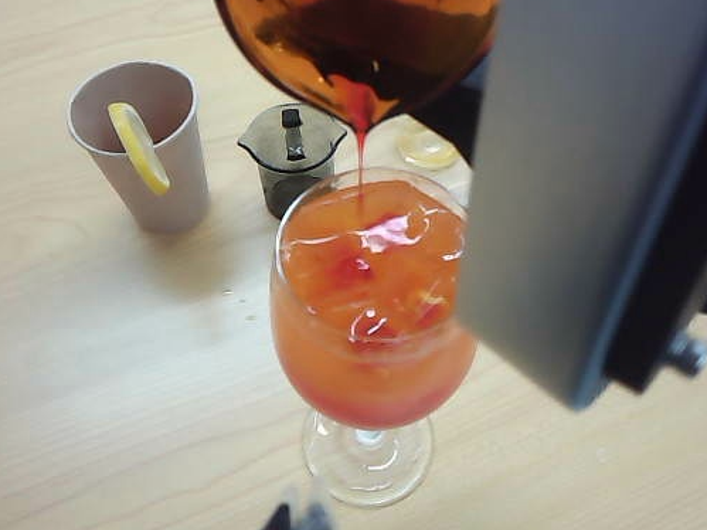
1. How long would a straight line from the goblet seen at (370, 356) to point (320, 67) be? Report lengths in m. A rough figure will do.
0.08m
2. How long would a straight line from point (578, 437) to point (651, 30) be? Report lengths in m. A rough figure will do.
0.35m
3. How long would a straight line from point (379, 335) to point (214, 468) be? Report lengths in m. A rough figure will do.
0.22m
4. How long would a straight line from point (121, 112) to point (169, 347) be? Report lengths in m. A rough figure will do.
0.14m
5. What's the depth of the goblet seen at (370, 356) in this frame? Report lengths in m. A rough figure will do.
0.18m
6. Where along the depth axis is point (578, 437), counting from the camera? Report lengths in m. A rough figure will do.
0.37m
